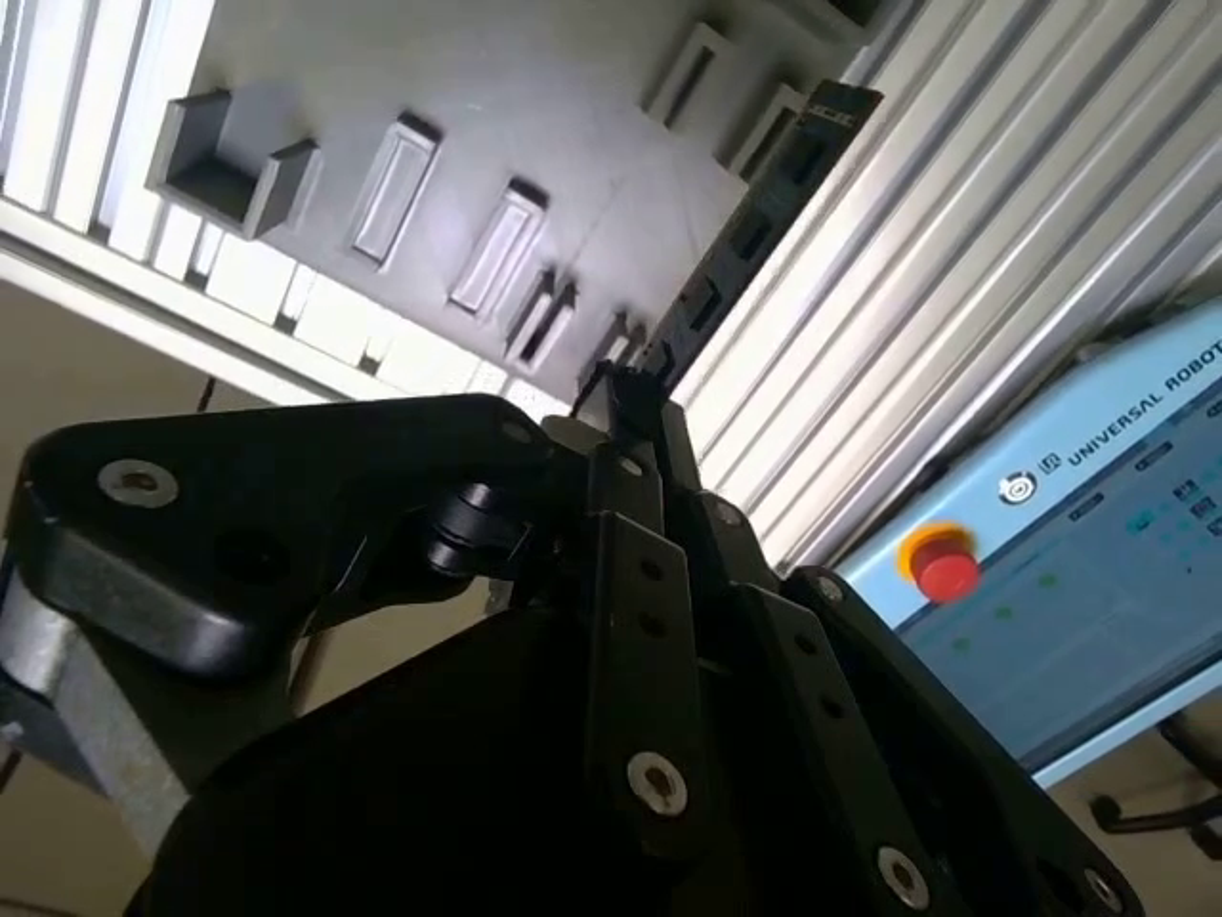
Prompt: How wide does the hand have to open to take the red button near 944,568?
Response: approximately 28 mm

